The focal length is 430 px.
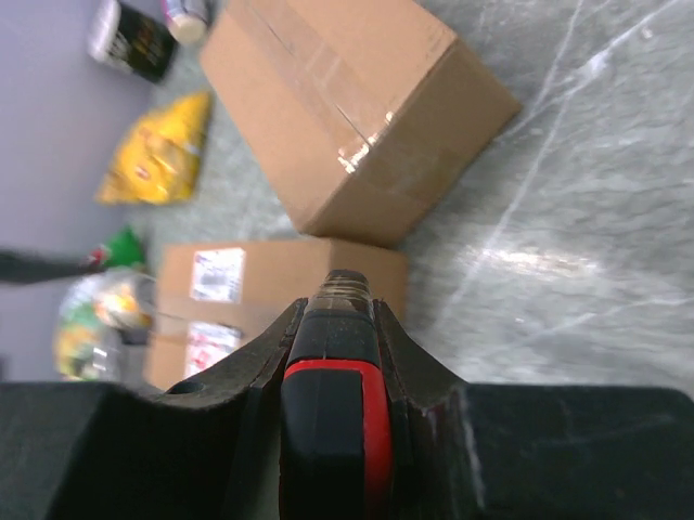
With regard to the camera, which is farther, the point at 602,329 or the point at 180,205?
the point at 180,205

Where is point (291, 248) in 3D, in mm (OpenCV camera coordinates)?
(-48, -7, 320)

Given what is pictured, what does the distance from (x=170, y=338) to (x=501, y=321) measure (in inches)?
12.28

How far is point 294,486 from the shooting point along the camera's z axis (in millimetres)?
69

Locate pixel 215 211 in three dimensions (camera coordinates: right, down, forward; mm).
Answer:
(-190, -62, 576)

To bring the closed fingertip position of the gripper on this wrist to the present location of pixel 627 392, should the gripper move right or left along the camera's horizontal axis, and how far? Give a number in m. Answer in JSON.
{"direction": "right", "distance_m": 0.027}

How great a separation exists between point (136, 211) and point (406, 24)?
0.643m

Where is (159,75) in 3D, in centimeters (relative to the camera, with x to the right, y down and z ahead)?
(-33.6, -31.4, 72.5)

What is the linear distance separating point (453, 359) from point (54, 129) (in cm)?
74.7

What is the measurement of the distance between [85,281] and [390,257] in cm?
51.3

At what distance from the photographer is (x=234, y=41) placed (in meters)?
0.393

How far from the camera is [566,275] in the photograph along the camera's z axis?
0.282 metres

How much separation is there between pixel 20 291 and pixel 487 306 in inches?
29.63

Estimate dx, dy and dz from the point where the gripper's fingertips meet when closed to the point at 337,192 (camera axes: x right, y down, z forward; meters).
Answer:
(-0.006, -0.062, 0.132)

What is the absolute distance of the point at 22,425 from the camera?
3.2 cm

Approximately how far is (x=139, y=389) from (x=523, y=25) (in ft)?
1.734

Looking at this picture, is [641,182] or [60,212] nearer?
[641,182]

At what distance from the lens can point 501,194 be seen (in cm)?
31.8

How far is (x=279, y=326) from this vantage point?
0.118 meters

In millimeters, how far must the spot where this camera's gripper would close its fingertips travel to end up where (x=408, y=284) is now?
217

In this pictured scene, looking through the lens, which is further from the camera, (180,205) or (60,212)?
(60,212)

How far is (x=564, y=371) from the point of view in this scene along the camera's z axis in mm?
275

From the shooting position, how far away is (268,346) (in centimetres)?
10.1

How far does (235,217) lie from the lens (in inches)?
21.37

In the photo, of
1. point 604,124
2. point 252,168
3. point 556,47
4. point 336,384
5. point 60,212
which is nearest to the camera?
point 336,384

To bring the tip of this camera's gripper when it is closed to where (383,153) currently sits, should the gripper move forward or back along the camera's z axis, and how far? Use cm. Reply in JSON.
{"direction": "forward", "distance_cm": 12.4}

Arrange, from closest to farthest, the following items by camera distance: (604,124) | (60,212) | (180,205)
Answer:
1. (604,124)
2. (180,205)
3. (60,212)
